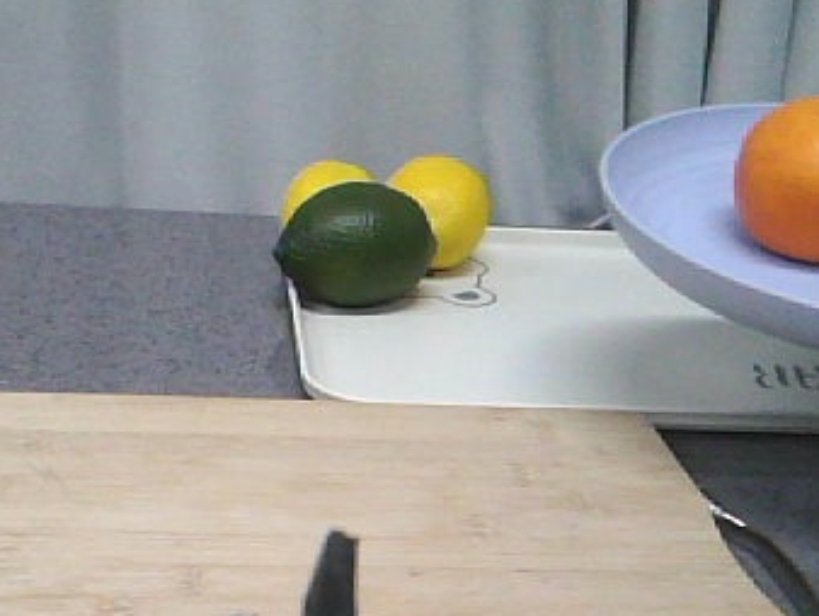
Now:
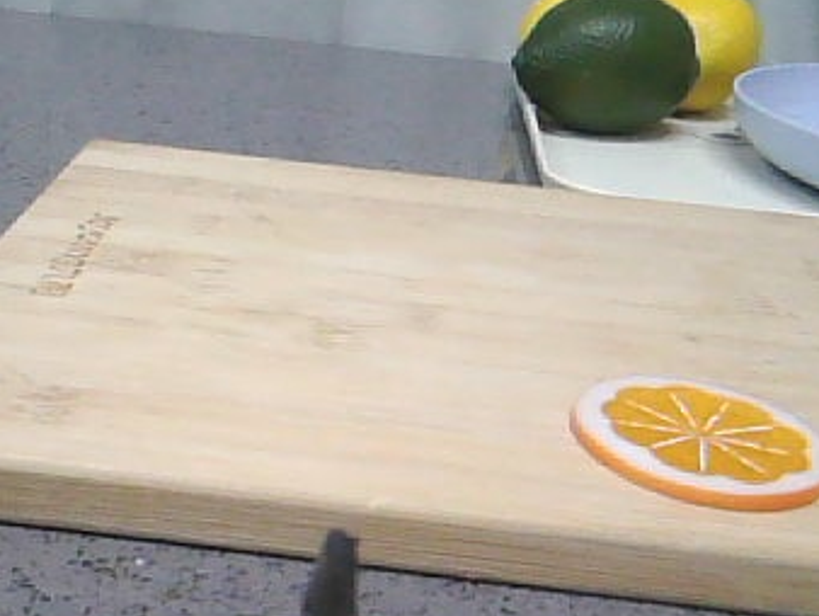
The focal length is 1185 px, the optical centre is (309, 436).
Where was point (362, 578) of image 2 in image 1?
out of view
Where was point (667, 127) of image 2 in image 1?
[418, 291]
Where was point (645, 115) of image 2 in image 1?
[394, 290]
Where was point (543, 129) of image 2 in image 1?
[307, 310]
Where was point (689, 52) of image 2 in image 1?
[425, 234]
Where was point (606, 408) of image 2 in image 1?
out of view
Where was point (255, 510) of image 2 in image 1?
out of view
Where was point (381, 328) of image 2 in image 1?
[155, 599]
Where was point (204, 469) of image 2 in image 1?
out of view
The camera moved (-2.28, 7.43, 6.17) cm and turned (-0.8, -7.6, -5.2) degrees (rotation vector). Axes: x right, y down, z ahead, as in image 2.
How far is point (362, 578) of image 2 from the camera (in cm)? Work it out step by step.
Match in image 1: out of view, so can't triangulate
Depth ≈ 25.1 cm
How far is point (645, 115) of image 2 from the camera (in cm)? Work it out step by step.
Match in image 1: (394, 290)
Lens distortion: small
With the camera's turn undone = (394, 290) rotated by (0.8, 7.6, 5.2) degrees = (569, 286)
Disparity in y = 286 - 115 = 171 px
Pixels from centre = 286 - 436 = -150 px
Depth = (focal length · move down - pixels from centre · move ahead) / disparity = (1185 · 7.43 - (-150) · 6.17) / 171 = (8804.55 - (-925.5)) / 171 = 9730.05 / 171 = 56.9 cm
